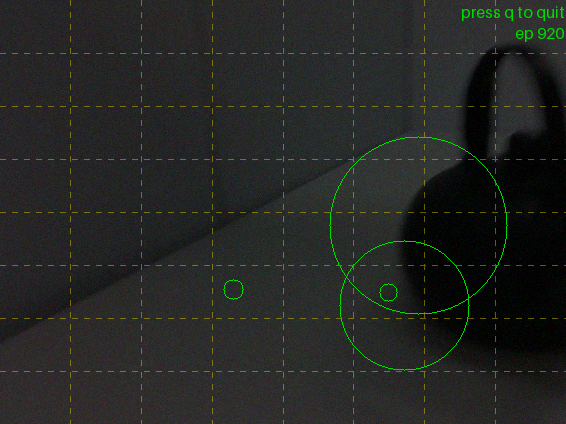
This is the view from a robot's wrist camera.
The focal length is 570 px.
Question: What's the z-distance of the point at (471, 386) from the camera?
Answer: 0.290 metres

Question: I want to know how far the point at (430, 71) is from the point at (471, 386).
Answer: 0.590 metres

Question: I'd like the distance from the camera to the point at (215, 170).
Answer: 0.531 metres

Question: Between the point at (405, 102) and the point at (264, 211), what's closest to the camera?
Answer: the point at (264, 211)

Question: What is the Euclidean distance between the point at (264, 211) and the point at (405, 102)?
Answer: 0.349 metres

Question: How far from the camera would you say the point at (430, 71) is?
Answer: 0.796 metres

